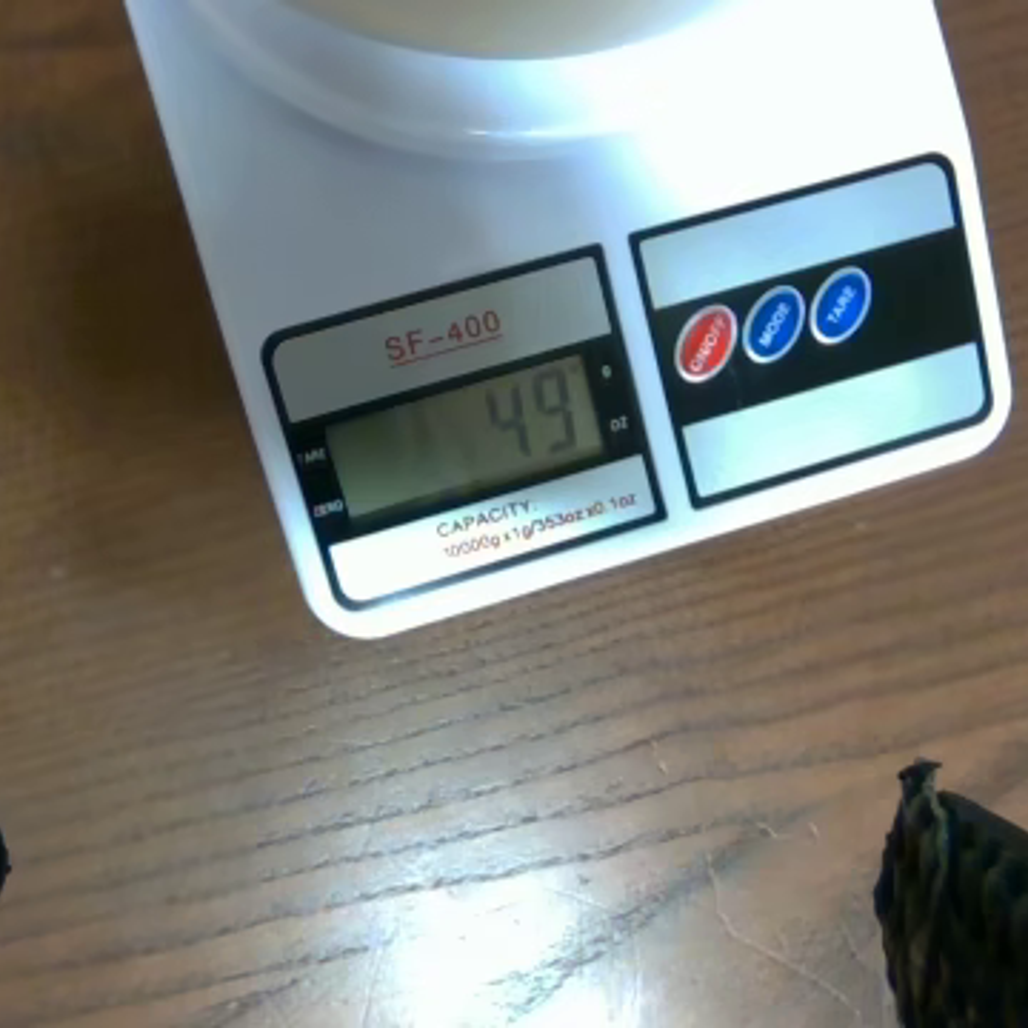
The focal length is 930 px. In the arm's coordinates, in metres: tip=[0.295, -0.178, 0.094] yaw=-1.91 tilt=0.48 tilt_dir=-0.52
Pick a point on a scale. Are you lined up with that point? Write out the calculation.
Scale: at (601, 272)
Where the gripper would land: (395, 685)
Error right in the picture: about 0.037 m
Error up in the picture: about 0.082 m
Picture right, in the arm's axes = (cos(yaw), sin(yaw)) = (cos(-1.91), sin(-1.91)) = (-0.333, -0.943)
Picture up, in the arm's axes = (-sin(yaw), cos(yaw)) = (0.943, -0.333)
Move = error right * picture right + error up * picture up = 0.037 * (-0.333, -0.943) + 0.082 * (0.943, -0.333) = (0.065, -0.062) m
New position = tip + move = (0.295, -0.178) + (0.065, -0.062) = (0.360, -0.240) m
Length of the move = sqrt(0.065^2 + (-0.062)^2) = 0.090 m
Lined up (within 0.02 m)? 0.090 >= 0.02, so no
